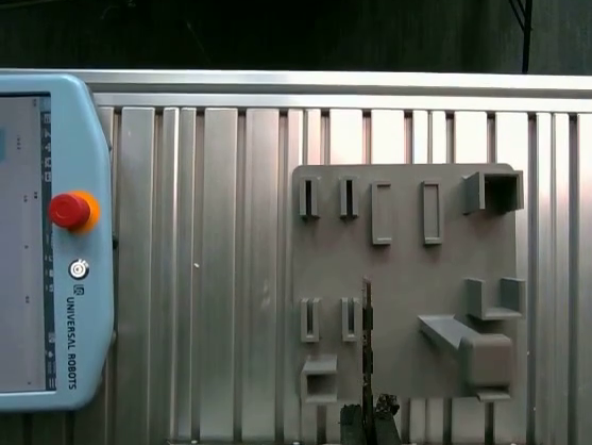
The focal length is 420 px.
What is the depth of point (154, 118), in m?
0.40
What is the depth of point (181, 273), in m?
0.40
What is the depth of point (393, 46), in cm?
121.9
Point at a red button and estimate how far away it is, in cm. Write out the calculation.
Pixel: (69, 210)
Edge pixels: (69, 193), (69, 229)
Apparent size = 229 − 193 = 36 px
Real size ≈ 3.0 cm
Distance from the camera = focal length × real size / apparent size = 420 × 3.0 / 36 = 35.0 cm
